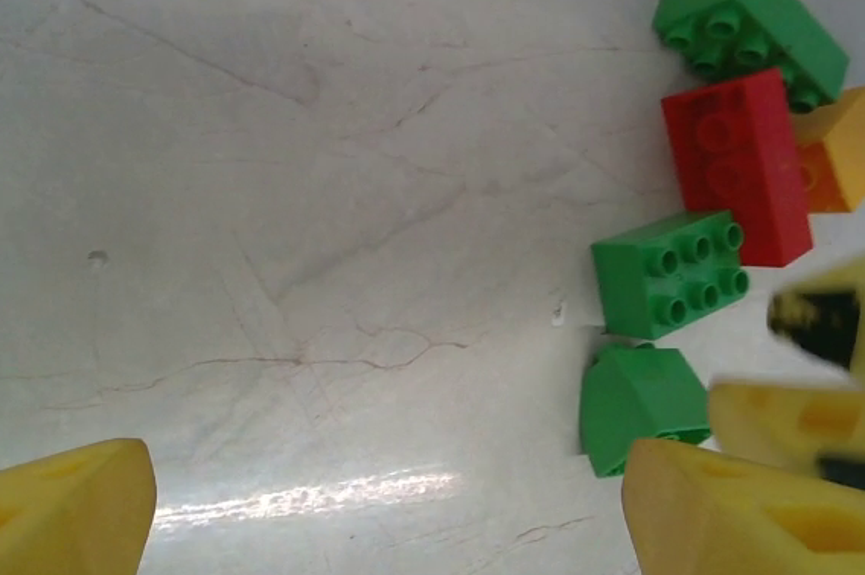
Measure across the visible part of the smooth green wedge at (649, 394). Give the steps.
True size ≈ 4.0 cm
Edge pixels: (579, 423), (697, 376)
Size in pixels = sqrt((697 - 579)^2 + (423 - 376)^2) = 127 px
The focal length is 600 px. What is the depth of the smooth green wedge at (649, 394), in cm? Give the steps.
Depth = focal length * true size / size in pixels = 600 * 4.0 / 127 = 18.9 cm
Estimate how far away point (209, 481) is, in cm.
14.6
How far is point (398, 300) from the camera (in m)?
0.17
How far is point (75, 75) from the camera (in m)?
0.13
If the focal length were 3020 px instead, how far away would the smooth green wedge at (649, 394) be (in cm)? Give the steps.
Depth = focal length * true size / size in pixels = 3020 * 4.0 / 127 = 95.1 cm
